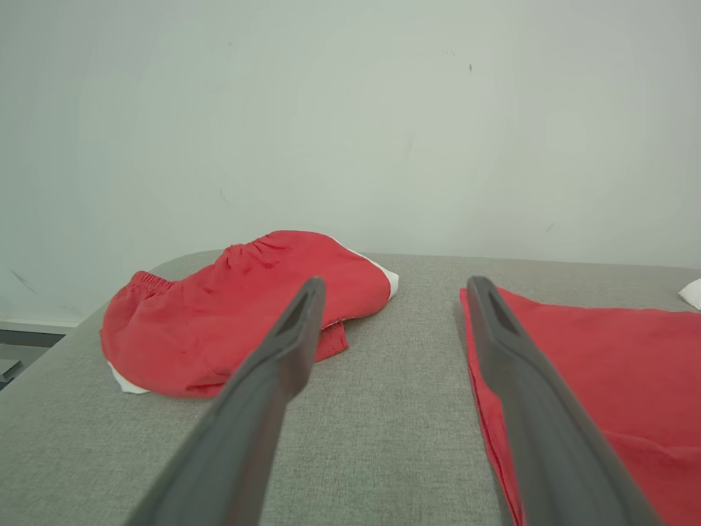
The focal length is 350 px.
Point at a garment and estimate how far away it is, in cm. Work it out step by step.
Location: (185, 326)
Edge pixels: (105, 354), (389, 271)
Span in the image = √((389 - 105)² + (354 - 271)²) = 296 px
Real span ≈ 24.5 cm
Depth = focal length · real span / span in the image = 350 · 24.5 / 296 = 29.0 cm
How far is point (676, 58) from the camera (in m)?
0.525
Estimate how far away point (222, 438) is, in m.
0.061
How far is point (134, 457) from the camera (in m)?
0.210
